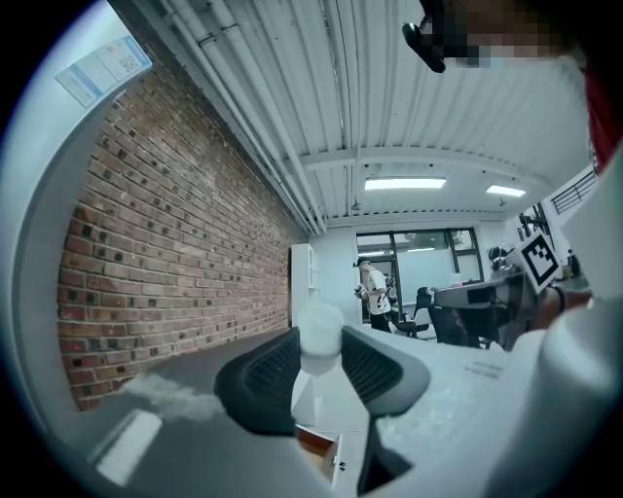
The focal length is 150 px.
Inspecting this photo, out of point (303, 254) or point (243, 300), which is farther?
point (303, 254)

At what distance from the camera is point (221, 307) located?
872mm

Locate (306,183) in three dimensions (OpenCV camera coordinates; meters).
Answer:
(-0.104, -0.861, 1.720)

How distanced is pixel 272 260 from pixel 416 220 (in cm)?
315.2

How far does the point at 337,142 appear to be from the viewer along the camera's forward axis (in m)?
1.543

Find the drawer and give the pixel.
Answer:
[316, 443]

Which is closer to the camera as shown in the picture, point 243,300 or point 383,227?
point 243,300

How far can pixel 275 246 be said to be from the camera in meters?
1.807

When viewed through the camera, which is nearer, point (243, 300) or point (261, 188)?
point (243, 300)

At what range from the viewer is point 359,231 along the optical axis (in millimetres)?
3397

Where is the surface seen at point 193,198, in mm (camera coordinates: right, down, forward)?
(-725, -322, 703)

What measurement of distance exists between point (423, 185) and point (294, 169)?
67.21 inches

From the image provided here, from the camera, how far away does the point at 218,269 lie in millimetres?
894

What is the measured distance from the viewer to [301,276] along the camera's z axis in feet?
6.684

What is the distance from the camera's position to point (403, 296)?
2.964 m

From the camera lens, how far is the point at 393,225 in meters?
3.178

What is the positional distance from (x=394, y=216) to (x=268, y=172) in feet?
9.091

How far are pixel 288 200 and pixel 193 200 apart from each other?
5.199 ft
